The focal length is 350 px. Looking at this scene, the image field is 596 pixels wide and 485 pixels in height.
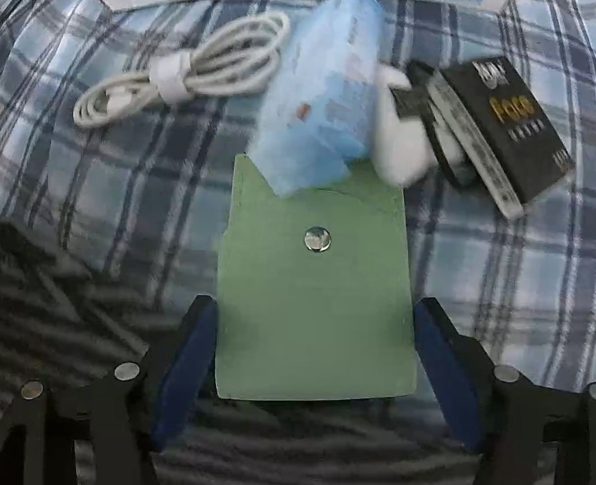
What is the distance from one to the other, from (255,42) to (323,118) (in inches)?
3.26

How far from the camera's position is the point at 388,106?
111mm

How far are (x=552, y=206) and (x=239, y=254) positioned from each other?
0.141 meters

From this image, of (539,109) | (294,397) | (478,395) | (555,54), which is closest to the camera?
(478,395)

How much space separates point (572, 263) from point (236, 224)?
0.151 m

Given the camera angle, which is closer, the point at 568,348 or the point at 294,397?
the point at 294,397

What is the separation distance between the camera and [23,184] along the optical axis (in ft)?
0.508

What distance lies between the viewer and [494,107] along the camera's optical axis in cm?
11.1

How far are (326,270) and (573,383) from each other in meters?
0.137

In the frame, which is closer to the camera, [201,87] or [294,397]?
[294,397]

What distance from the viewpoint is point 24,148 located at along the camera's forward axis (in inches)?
6.21

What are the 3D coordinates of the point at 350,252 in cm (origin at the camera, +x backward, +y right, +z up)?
(-11.7, 1.8, -0.3)

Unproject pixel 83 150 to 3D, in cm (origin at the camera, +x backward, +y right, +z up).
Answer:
(-15.0, -11.0, 4.4)

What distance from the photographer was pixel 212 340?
0.337 ft

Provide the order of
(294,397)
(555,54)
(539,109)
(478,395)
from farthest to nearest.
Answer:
(555,54), (539,109), (294,397), (478,395)

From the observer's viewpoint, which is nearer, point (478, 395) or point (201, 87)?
point (478, 395)

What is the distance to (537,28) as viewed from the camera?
0.145 meters

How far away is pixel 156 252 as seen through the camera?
14.4 cm

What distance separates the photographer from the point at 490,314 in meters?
0.130

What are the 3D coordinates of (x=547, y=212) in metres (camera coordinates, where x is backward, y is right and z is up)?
(-0.133, 0.115, 0.011)

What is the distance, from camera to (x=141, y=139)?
15.1 centimetres

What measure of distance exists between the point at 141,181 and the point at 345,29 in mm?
108

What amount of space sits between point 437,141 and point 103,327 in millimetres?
142
